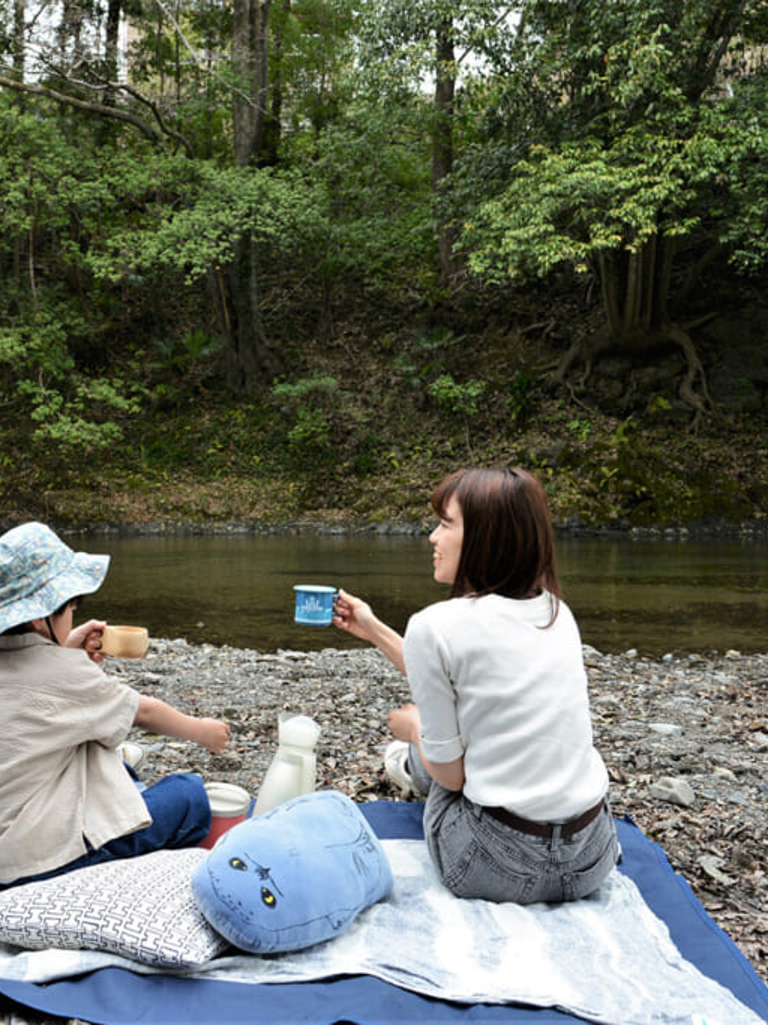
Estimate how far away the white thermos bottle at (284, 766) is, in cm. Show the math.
Endpoints: (288, 714), (259, 815)
Physical size ≈ 34.4 cm
Size in the image = √((288 - 259)² + (815 - 714)²) = 105 px
Focal length ≈ 1000 px
Depth = focal length · physical size / size in the image = 1000 · 34.4 / 105 = 327.6 cm
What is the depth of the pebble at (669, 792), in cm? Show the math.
Endpoints: (648, 787), (695, 801)
Physical size ≈ 19.2 cm
Size in the image = √((695 - 648)² + (801 - 787)²) = 49 px
Depth = focal length · physical size / size in the image = 1000 · 19.2 / 49 = 391.8 cm
